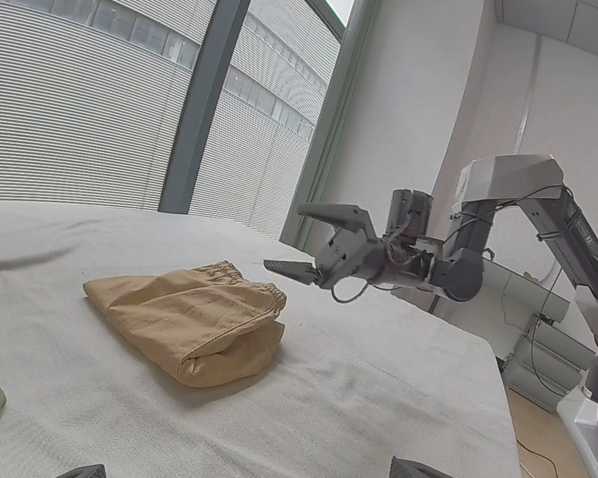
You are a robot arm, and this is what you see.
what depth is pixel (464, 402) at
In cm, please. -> 48.8 cm, roughly.
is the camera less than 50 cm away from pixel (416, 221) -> yes
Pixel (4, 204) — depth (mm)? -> Estimated at 687 mm.
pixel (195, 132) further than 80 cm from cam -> yes
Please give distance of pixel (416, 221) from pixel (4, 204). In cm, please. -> About 108.3 cm.
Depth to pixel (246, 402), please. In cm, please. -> I'd estimate 29.5 cm.
